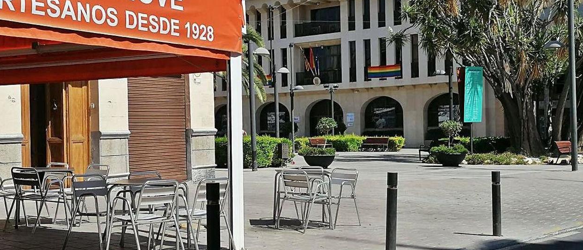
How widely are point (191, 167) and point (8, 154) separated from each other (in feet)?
18.0

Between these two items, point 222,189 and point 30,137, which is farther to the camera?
point 30,137

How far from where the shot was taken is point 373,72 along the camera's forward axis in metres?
49.3

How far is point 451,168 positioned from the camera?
24.4 m

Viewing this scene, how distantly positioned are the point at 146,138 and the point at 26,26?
12475 millimetres

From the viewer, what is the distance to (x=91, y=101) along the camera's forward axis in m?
16.1

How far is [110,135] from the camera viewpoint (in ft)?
52.7

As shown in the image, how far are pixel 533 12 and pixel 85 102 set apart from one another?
1930cm

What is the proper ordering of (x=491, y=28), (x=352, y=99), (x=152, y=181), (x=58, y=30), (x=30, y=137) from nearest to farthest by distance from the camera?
(x=58, y=30) → (x=152, y=181) → (x=30, y=137) → (x=491, y=28) → (x=352, y=99)

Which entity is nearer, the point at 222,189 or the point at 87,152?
the point at 222,189

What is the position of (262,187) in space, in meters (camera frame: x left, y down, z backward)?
(0.72, 1.53, -17.09)

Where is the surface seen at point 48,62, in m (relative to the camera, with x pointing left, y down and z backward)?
(3.13, -0.81, -8.96)

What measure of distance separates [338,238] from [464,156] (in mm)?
17310

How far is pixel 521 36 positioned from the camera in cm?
2752

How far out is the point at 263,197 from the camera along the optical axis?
14.7 metres

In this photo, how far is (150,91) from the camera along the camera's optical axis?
17.8 metres

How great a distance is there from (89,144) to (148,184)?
9164mm

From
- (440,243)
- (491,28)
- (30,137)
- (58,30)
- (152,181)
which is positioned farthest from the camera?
(491,28)

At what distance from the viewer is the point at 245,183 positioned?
18.4 meters

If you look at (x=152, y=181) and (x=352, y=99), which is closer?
(x=152, y=181)

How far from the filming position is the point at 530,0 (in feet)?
88.0

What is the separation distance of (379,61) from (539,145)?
73.2 ft

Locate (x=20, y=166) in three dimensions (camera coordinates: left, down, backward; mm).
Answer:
(5654, 857, -14516)
